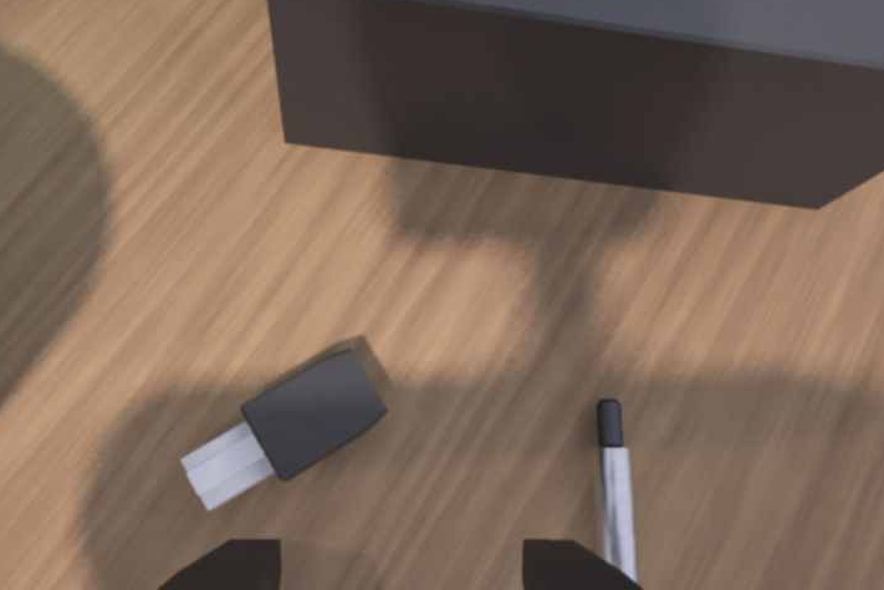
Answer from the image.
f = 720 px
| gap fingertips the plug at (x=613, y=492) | 61 mm |
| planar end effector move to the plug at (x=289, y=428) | 23 mm left, 8 mm up |
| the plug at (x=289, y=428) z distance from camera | 146 mm |
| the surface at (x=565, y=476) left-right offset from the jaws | 37 mm right |
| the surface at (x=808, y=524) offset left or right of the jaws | 94 mm right |
